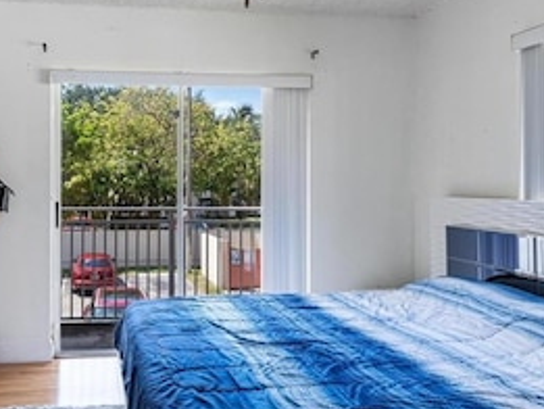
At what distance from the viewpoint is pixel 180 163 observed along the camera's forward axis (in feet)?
14.5

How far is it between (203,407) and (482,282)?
2312mm

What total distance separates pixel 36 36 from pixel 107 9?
541 mm

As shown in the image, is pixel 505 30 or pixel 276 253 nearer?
pixel 505 30

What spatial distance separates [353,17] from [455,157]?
1.30 metres

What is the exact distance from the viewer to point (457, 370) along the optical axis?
7.25 ft

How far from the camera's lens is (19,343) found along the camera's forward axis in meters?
3.82

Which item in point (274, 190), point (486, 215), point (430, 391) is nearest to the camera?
point (430, 391)

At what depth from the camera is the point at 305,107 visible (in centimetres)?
449

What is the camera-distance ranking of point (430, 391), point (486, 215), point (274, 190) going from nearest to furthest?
1. point (430, 391)
2. point (486, 215)
3. point (274, 190)

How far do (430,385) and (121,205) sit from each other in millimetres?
3231

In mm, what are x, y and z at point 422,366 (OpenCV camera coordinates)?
(501, 568, 2227)

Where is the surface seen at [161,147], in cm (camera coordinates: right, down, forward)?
(-91, -46, 451)

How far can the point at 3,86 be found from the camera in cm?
375

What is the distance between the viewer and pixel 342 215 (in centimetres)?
459

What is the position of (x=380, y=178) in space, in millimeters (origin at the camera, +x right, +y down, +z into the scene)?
(771, -211, 4667)

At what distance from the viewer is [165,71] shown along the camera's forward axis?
13.3 ft

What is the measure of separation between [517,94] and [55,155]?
2943 millimetres

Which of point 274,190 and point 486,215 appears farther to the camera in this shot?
point 274,190

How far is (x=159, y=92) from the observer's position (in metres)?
4.44

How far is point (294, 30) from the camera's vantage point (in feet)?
14.4

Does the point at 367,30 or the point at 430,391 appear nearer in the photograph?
the point at 430,391

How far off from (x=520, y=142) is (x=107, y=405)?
2.75 meters
